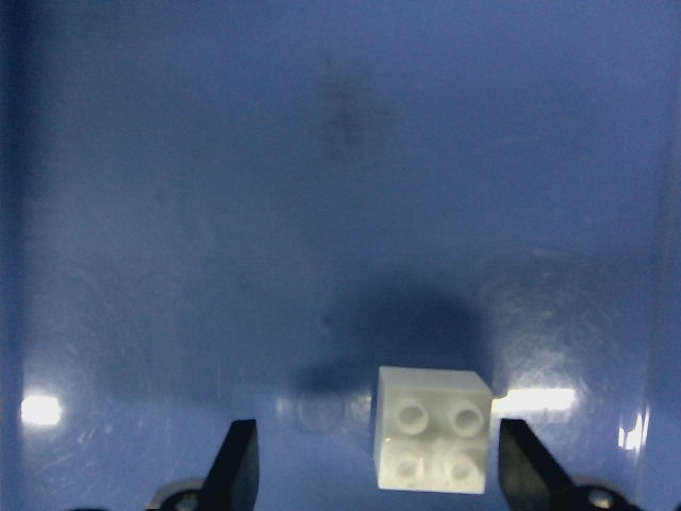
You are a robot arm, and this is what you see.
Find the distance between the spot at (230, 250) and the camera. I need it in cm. 16.5
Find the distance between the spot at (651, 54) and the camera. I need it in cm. 15.9
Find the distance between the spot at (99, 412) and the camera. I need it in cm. 16.9
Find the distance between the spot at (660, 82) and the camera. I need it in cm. 16.0
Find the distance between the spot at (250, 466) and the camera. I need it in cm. 14.2
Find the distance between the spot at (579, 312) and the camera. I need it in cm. 16.7
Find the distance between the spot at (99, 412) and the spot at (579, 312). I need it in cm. 16.7
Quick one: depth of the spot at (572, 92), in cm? 16.1
